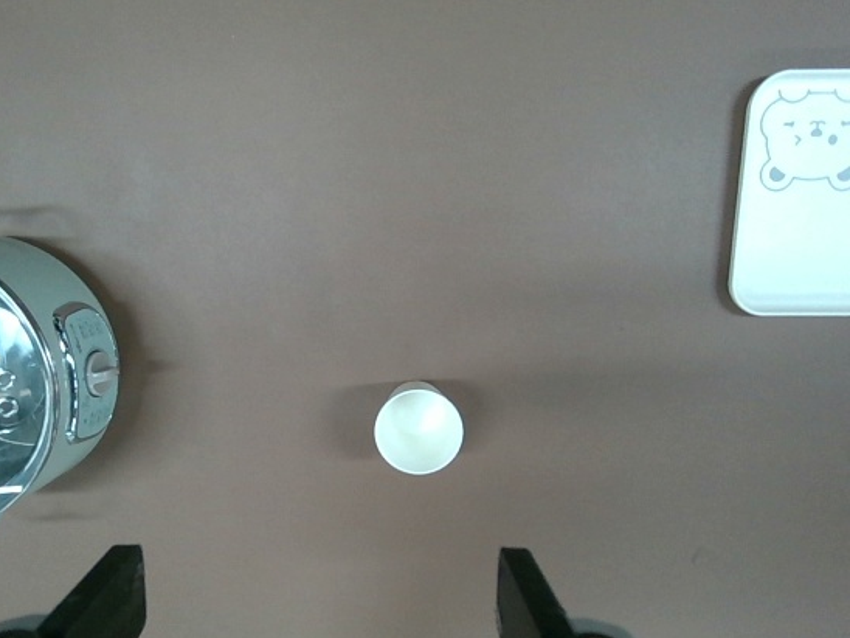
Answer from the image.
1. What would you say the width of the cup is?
7.3 centimeters
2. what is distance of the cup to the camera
51.3 centimeters
